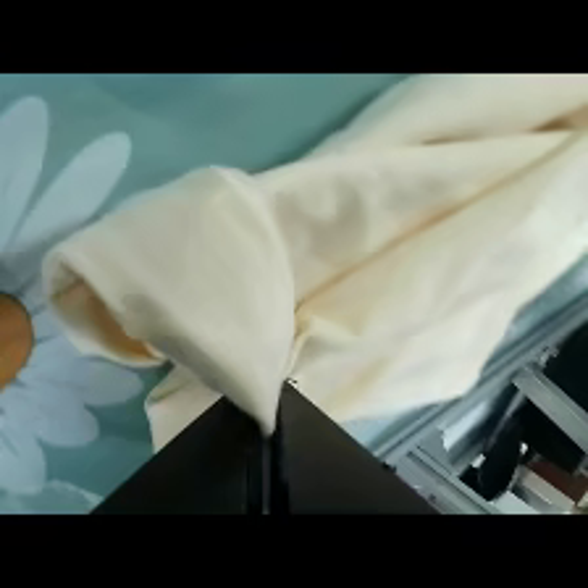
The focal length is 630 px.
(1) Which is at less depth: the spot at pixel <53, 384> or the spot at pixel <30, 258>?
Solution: the spot at pixel <30, 258>
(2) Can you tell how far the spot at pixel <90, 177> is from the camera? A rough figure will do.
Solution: roughly 144 mm
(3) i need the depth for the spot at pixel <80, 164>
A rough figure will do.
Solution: roughly 140 mm
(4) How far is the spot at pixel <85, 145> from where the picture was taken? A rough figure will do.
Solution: roughly 139 mm
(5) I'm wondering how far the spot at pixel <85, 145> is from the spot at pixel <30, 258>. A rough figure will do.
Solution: roughly 29 mm
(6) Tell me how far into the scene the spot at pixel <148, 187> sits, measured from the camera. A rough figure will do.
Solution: roughly 158 mm
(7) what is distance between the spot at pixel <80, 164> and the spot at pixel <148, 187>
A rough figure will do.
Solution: roughly 21 mm
